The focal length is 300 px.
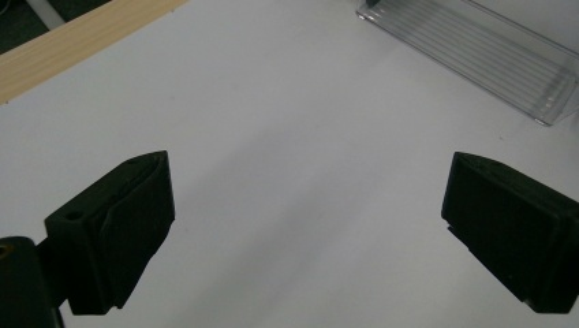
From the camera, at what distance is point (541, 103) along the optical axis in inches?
12.30

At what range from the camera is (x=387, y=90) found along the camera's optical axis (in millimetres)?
315

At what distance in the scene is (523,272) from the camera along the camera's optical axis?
0.220ft

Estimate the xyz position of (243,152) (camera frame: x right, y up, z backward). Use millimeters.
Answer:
(-43, 11, -276)

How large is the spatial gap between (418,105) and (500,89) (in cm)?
9.8

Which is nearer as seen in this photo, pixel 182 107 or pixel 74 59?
pixel 182 107

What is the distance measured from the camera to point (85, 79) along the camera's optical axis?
1.006 feet

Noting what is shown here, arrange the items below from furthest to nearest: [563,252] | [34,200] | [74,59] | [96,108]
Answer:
[74,59]
[96,108]
[34,200]
[563,252]

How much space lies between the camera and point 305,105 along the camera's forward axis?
30.3 cm

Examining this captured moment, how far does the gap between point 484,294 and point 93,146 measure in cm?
35.6

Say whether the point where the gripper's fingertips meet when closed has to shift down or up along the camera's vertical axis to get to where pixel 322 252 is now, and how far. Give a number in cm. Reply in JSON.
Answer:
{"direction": "down", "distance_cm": 6.9}

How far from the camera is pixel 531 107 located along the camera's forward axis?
1.017 feet

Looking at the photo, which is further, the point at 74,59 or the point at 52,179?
the point at 74,59

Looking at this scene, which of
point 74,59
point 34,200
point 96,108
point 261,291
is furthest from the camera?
point 74,59

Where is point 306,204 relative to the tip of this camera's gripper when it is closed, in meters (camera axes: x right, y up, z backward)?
(0.005, -0.033, -0.145)

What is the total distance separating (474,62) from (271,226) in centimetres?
29.7

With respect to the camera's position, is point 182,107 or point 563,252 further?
point 182,107

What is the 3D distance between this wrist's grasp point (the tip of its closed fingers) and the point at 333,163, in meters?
0.166

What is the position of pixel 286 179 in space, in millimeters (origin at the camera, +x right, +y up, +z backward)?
(-3, -14, -266)

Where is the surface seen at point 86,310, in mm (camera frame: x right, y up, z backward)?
(-44, -32, -64)

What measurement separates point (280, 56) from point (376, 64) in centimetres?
10.7

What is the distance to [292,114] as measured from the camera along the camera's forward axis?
29.8cm

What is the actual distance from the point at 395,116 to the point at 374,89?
3.9 cm

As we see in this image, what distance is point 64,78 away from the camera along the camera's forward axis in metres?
0.307

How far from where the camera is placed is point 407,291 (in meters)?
0.228

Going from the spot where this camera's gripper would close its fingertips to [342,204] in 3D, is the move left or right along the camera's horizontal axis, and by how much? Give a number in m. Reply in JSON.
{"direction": "right", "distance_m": 0.036}

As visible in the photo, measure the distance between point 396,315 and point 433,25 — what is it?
1.085 feet
